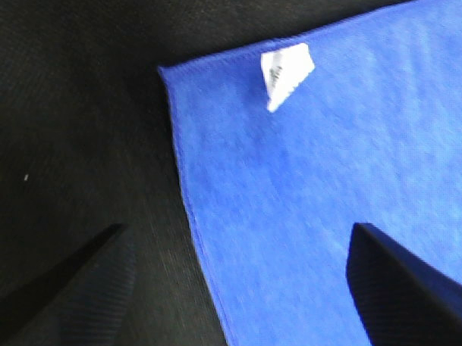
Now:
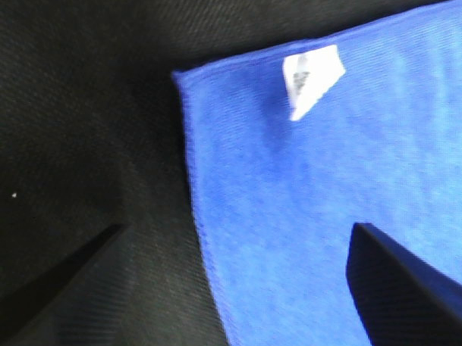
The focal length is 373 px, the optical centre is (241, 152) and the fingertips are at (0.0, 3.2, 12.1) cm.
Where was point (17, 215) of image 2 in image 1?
[29, 196]
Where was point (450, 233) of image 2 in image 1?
[427, 218]
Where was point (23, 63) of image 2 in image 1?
[32, 63]
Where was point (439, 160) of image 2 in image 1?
[413, 149]
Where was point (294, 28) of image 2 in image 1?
[270, 28]
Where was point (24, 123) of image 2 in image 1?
[34, 115]
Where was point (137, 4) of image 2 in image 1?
[129, 10]
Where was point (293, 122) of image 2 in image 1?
[272, 113]
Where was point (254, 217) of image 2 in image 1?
[238, 200]
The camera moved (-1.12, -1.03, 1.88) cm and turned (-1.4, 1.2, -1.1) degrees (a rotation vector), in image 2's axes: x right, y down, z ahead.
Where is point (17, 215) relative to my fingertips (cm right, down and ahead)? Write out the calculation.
In image 1: (29, 196)
Lens distortion: small
Without the rotation = (29, 196) rotated by (1.4, -1.2, 1.1) degrees = (18, 183)
Disparity in y = 183 - 215 = -32 px
Pixels from centre = 183 - 152 = 31 px
Depth = (focal length * move down - pixels from centre * move ahead) / disparity = (373 * (-1.03) - 31 * 1.88) / (-32) = (-384.19 - 58.28) / (-32) = -442.47 / (-32) = 13.8 cm
Right of the camera = (x - centre x) * depth / focal length = (17 - 241) * 13.8 / 373 = -8.3 cm
Down from the camera = (y - centre y) * depth / focal length = (215 - 152) * 13.8 / 373 = 2.3 cm
From the fingertips = (right, down, depth) - fingertips = (-8.3, 2.3, 13.8) - (0.0, 3.2, 12.1) = (-8.3, -0.9, 1.7) cm
Between the fingers? no
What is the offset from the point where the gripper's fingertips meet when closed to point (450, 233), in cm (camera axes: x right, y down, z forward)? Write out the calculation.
In image 1: (427, 218)
Lens distortion: small
Without the rotation = (427, 218) rotated by (1.4, -1.2, 1.1) degrees = (415, 211)
Disparity in x = 415 - 450 = -35 px
Pixels from centre = 415 - 241 = 174 px
Depth = (focal length * move right - pixels from centre * move ahead) / disparity = (373 * (-1.12) - 174 * 1.88) / (-35) = (-417.76 - 327.12) / (-35) = -744.88 / (-35) = 21.3 cm
Right of the camera = (x - centre x) * depth / focal length = (450 - 241) * 21.3 / 373 = 11.9 cm
Down from the camera = (y - centre y) * depth / focal length = (233 - 152) * 21.3 / 373 = 4.6 cm
From the fingertips = (right, down, depth) - fingertips = (11.9, 4.6, 21.3) - (0.0, 3.2, 12.1) = (11.9, 1.4, 9.2) cm
Between the fingers? no
